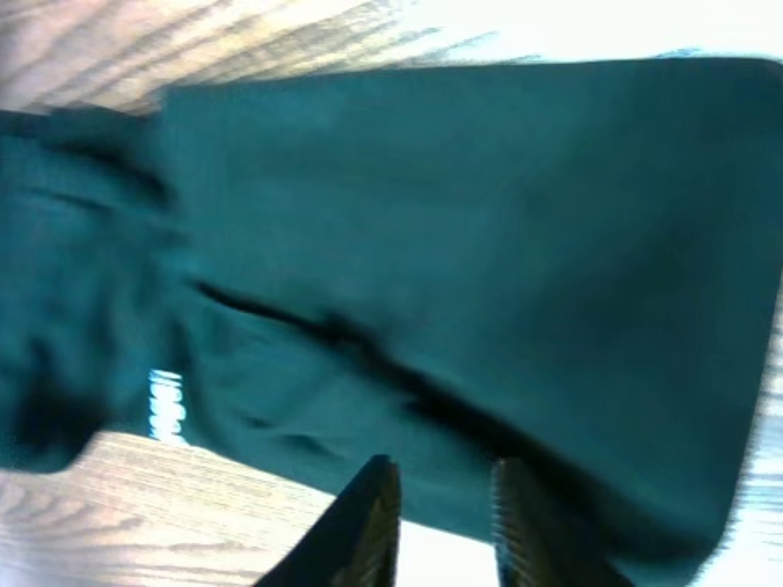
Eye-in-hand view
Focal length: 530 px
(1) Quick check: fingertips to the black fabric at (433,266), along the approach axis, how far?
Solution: 11.6 centimetres
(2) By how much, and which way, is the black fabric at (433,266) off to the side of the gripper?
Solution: 0.5 centimetres to the left
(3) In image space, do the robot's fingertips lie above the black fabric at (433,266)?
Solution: no
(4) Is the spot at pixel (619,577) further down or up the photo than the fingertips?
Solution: down
